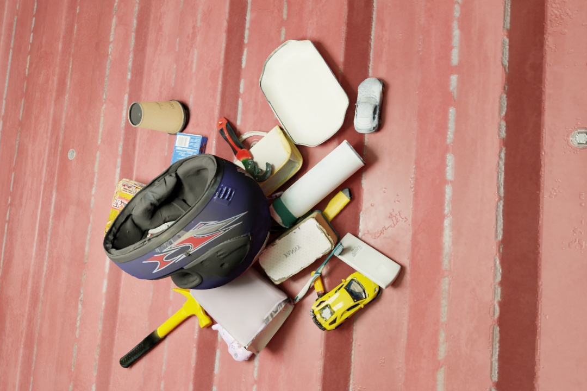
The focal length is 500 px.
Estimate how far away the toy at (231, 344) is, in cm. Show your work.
Edges: (211, 326), (249, 359)
Actual span parallel to the image plane ≈ 11.3 cm
Span in the image = sqrt((249 - 211)^2 + (359 - 326)^2) = 50 px
Distance = focal length * actual span / span in the image = 500 * 11.3 / 50 = 113.0 cm
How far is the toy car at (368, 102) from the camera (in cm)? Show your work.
Edges: (370, 77), (365, 134)
Actual span parallel to the image plane ≈ 12.0 cm
Span in the image = sqrt((370 - 365)^2 + (134 - 77)^2) = 57 px
Distance = focal length * actual span / span in the image = 500 * 12.0 / 57 = 105.3 cm
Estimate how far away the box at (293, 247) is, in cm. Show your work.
Edges: (264, 272), (330, 224)
Actual span parallel to the image plane ≈ 17.3 cm
Span in the image = sqrt((330 - 264)^2 + (272 - 224)^2) = 82 px
Distance = focal length * actual span / span in the image = 500 * 17.3 / 82 = 105.5 cm
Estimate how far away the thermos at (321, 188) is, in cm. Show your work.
Edges: (273, 219), (355, 151)
Actual span parallel to the image plane ≈ 22.5 cm
Span in the image = sqrt((355 - 273)^2 + (219 - 151)^2) = 107 px
Distance = focal length * actual span / span in the image = 500 * 22.5 / 107 = 105.1 cm
